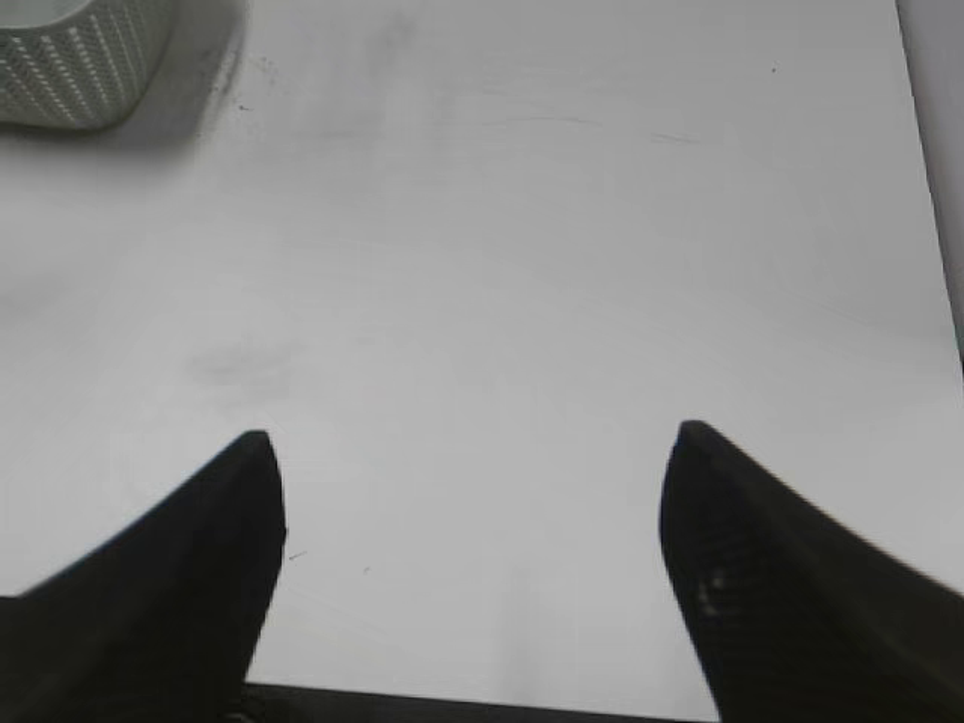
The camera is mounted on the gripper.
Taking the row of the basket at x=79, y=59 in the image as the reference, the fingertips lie below it.
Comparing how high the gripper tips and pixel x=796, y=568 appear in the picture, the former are higher.
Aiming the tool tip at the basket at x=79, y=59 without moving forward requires 17.8 cm left and 4.6 cm up.
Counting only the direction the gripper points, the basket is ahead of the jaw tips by 27.0 cm.
